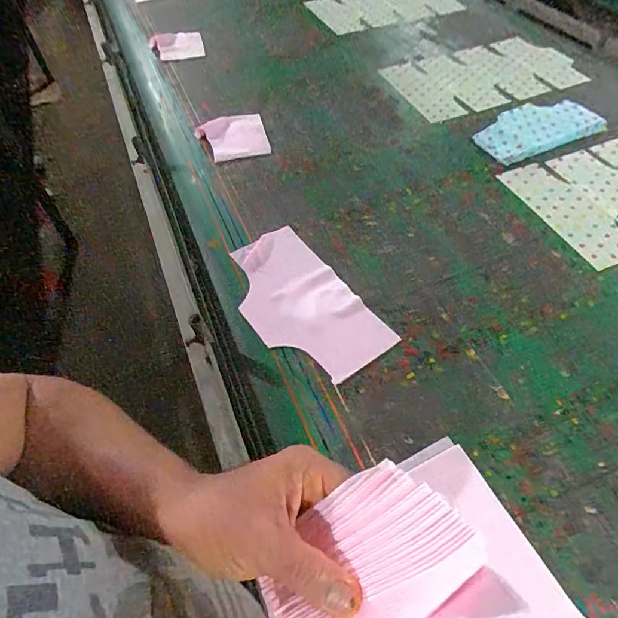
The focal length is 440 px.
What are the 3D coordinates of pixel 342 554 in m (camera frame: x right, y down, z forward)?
(0.019, 0.144, 0.257)

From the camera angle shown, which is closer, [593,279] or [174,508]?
[174,508]

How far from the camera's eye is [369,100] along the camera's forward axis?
1.19 m

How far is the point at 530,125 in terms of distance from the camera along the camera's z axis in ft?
3.28

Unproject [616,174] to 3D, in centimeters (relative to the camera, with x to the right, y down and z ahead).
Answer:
(63.9, -28.0, 91.2)

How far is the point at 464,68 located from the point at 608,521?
47.37 inches

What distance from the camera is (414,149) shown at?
975 millimetres

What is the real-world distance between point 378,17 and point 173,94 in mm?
767

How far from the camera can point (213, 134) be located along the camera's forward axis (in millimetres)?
1076

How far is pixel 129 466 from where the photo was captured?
1.070ft

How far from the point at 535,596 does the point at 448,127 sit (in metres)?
0.96

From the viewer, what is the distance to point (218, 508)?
0.27 m

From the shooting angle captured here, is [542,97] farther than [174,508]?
Yes

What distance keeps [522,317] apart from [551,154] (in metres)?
0.48

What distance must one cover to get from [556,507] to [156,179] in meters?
0.98

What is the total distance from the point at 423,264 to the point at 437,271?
2.8 centimetres

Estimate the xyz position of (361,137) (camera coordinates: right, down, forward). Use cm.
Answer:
(13.3, -43.3, 110.7)

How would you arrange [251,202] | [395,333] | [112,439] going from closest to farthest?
[112,439]
[395,333]
[251,202]

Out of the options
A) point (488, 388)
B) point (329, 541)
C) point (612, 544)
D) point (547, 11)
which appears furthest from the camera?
point (547, 11)

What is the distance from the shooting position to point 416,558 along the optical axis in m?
0.24

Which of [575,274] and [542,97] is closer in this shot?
[575,274]

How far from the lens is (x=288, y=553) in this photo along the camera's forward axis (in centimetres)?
24.8

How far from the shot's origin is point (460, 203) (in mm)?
871
